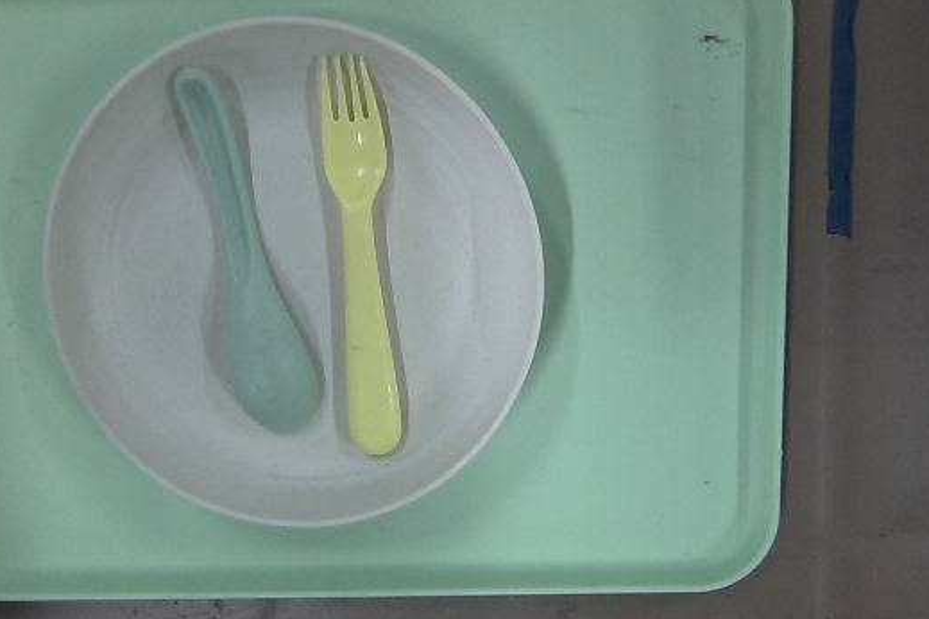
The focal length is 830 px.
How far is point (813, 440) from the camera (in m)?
0.356
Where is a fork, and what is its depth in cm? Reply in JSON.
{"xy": [353, 135], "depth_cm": 32.9}
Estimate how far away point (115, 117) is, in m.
0.323
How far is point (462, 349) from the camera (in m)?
0.350
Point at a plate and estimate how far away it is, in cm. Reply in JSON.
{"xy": [131, 249], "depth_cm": 34.5}
